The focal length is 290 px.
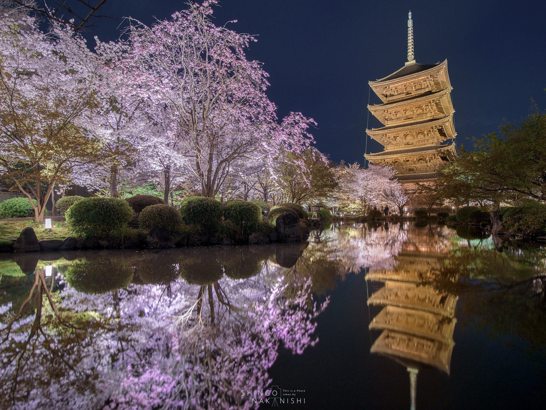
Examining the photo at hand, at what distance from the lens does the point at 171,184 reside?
2058 centimetres

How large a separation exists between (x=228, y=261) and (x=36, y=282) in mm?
3636

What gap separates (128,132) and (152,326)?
558 inches

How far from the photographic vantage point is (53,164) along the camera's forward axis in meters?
10.8

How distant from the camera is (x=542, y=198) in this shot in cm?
942

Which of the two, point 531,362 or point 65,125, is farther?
point 65,125

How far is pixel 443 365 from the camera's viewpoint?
7.56 feet

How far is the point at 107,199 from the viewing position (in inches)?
370

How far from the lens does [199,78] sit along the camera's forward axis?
1292cm

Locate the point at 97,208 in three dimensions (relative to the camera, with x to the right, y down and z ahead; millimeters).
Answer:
(-5576, 121, 9221)

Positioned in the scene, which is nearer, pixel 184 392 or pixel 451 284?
pixel 184 392

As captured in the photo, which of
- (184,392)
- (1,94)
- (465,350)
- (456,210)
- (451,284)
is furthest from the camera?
(456,210)

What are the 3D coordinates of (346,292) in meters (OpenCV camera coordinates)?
(1.10, 1.32, 4.39)

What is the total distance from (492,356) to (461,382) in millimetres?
592

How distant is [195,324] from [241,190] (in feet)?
63.3

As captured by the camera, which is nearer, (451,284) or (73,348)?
(73,348)

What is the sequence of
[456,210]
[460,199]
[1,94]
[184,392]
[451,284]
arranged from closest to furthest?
[184,392] < [451,284] < [1,94] < [460,199] < [456,210]

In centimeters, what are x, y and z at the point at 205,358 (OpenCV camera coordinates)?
(-55, 126, 238)

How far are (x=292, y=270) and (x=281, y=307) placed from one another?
2.38 meters

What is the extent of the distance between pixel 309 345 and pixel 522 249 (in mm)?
9566

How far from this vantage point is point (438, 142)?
35933 millimetres

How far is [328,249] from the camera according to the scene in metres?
9.52

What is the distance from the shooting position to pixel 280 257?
26.0ft
